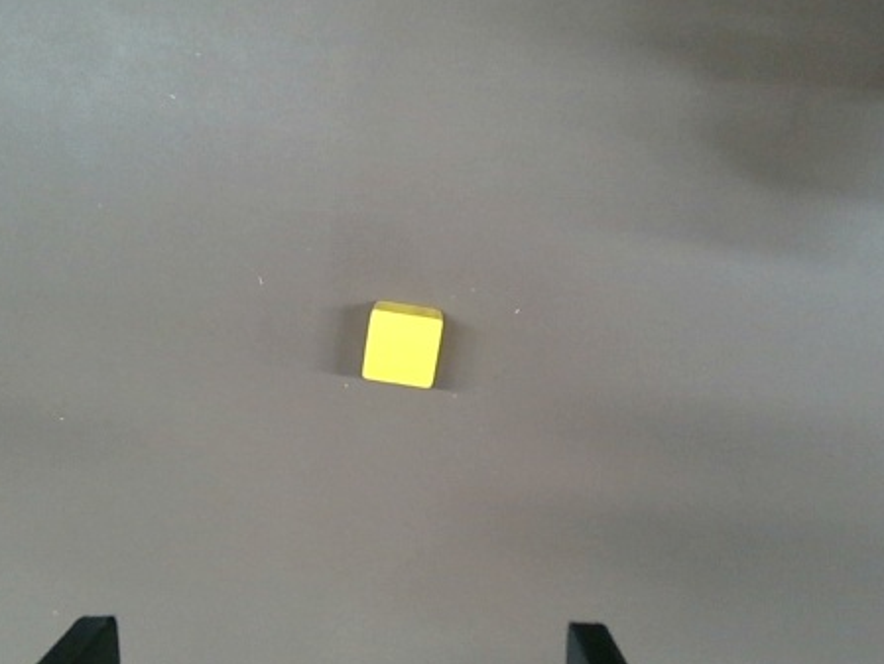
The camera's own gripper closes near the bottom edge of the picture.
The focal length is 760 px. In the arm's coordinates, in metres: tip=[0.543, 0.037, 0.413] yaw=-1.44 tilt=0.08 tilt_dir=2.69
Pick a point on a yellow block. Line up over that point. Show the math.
Yellow block: at (402, 341)
Spot straight below the gripper: (404, 352)
Offset right in the image ~ -0.001 m
Offset up in the image ~ 0.007 m
Image right, in the arm's axes = (cos(yaw), sin(yaw)) = (cos(-1.44), sin(-1.44)) = (0.130, -0.991)
Image up, in the arm's axes = (-sin(yaw), cos(yaw)) = (0.991, 0.130)
Move = offset right * image right + offset up * image up = -0.001 * (0.130, -0.991) + 0.007 * (0.991, 0.130) = (0.007, 0.002) m
New position = tip + move = (0.543, 0.037) + (0.007, 0.002) = (0.550, 0.039) m
Distance to move = sqrt(0.007**2 + 0.002**2) = 0.007 m
Lined up before moving (within 0.02 m)? 0.007 < 0.02, so yes
